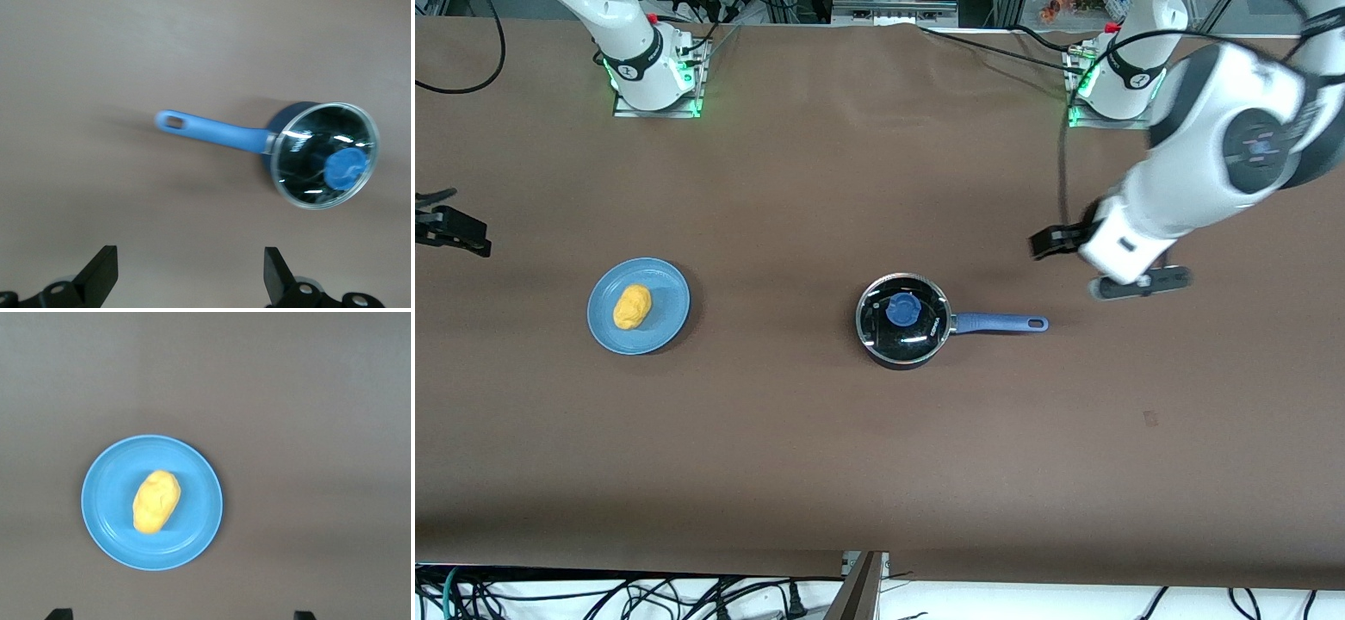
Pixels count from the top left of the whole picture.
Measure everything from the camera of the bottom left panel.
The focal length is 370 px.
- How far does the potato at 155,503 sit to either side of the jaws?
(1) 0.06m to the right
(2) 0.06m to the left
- (2)
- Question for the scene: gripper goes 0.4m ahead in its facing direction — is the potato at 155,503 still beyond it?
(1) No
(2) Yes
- (1)
